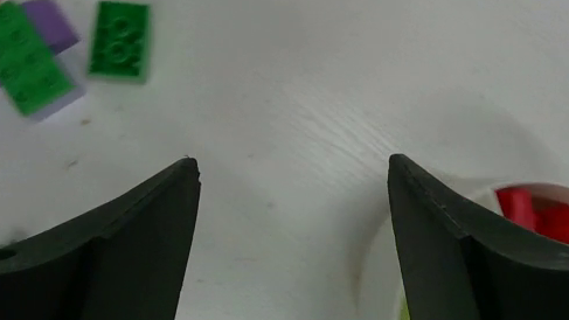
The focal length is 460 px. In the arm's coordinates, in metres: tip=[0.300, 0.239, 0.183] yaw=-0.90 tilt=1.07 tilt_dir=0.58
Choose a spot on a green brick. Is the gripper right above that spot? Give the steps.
Green brick: pixel (7, 39)
Spot straight below the gripper: (264, 183)
Offset right in the picture ≈ -0.152 m
Offset up in the picture ≈ 0.081 m
Picture right, in the arm's axes = (cos(yaw), sin(yaw)) = (cos(-0.90), sin(-0.90)) = (0.622, -0.783)
Picture up, in the arm's axes = (-sin(yaw), cos(yaw)) = (0.783, 0.622)
Move = offset right · picture right + offset up · picture up = -0.152 · (0.622, -0.783) + 0.081 · (0.783, 0.622) = (-0.031, 0.169) m
Goal = tip + move = (0.300, 0.239) + (-0.031, 0.169) = (0.269, 0.408) m
Distance to move = √((-0.031)² + 0.169²) = 0.172 m
Lined up (within 0.02 m)? 0.172 ≥ 0.02, so no
